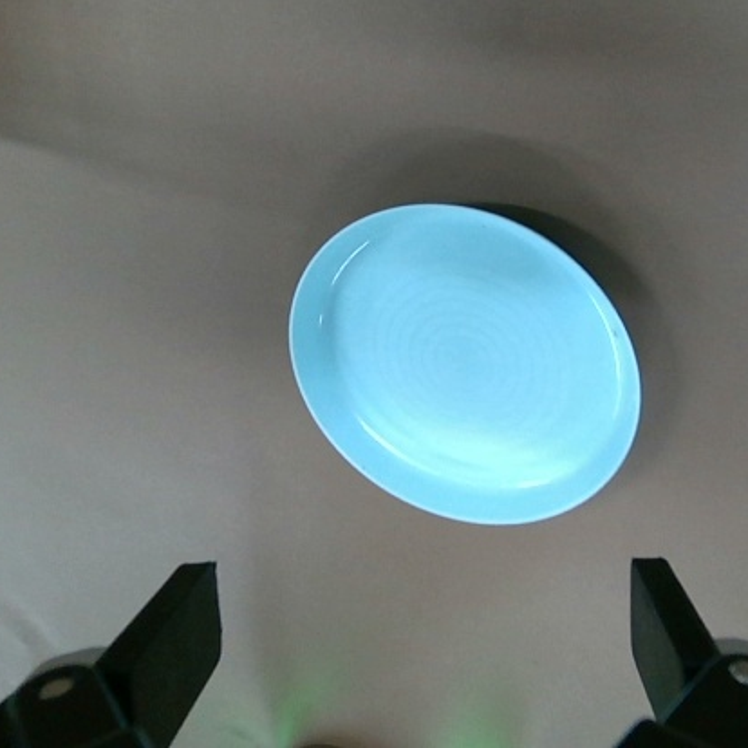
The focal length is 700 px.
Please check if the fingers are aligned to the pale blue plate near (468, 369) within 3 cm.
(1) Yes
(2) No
1
